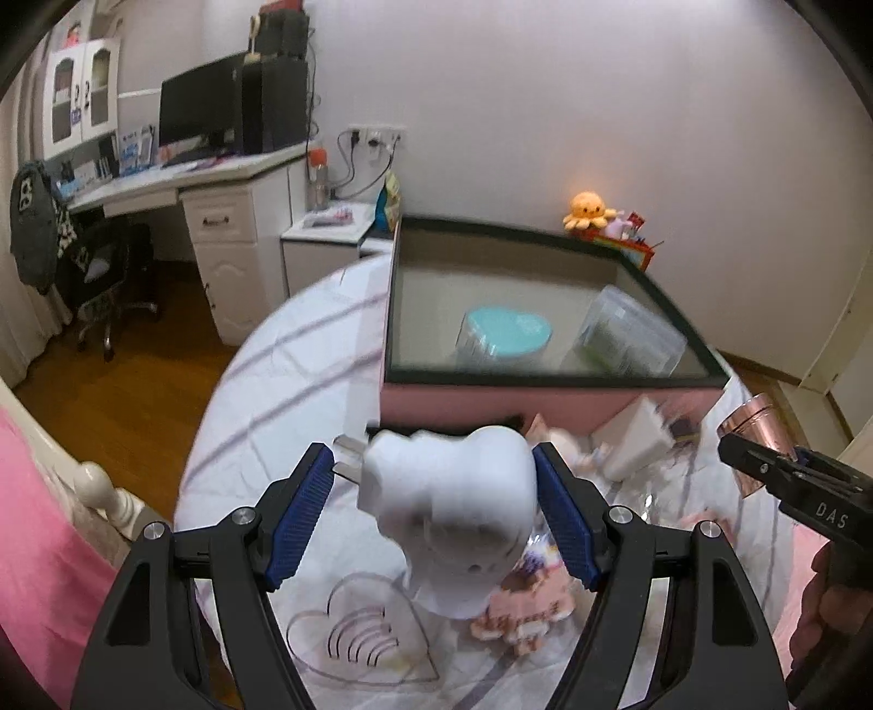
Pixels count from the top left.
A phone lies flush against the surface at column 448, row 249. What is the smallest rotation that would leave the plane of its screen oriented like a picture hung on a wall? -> 13°
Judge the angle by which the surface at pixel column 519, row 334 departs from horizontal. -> 4°
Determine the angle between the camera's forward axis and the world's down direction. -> 49°
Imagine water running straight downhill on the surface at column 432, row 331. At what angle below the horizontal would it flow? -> 1°
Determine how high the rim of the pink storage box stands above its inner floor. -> 2 inches
